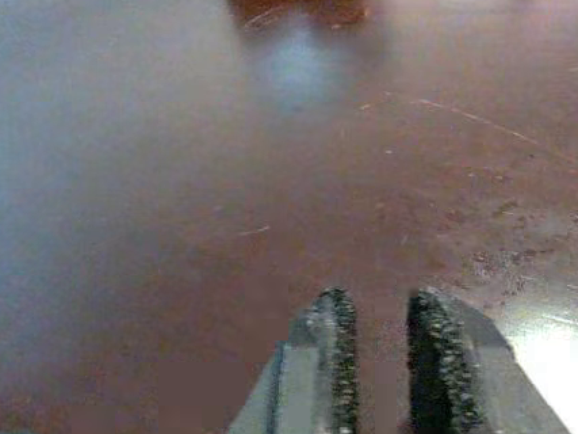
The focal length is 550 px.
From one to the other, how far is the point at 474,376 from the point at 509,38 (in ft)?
0.69

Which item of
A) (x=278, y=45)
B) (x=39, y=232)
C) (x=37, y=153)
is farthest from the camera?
(x=278, y=45)

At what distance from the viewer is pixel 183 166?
8.66 inches

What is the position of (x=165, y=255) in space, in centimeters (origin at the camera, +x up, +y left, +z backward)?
(-1.2, 3.9, -17.7)

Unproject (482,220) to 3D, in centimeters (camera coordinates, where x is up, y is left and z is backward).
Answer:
(-0.1, -5.6, -15.6)

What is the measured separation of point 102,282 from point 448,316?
0.391 feet

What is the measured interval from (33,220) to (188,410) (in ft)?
0.40

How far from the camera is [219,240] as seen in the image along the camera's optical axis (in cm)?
17.7

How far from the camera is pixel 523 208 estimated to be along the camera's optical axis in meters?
0.16

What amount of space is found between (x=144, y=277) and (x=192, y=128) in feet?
0.31

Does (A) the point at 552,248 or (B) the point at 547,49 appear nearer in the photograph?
(A) the point at 552,248

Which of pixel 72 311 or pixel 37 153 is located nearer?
pixel 72 311

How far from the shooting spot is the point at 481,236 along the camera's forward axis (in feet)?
0.49

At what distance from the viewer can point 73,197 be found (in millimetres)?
220

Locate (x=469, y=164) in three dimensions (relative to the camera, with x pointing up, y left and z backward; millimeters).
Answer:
(17, -59, -178)

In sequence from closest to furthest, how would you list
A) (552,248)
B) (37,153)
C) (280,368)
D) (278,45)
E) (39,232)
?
1. (280,368)
2. (552,248)
3. (39,232)
4. (37,153)
5. (278,45)

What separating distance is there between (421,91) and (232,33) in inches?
5.90

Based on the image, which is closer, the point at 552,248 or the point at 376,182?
the point at 552,248

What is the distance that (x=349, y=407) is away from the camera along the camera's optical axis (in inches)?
2.90

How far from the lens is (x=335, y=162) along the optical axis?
0.20 metres

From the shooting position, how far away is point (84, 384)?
5.58 inches

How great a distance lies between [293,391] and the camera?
0.08 meters
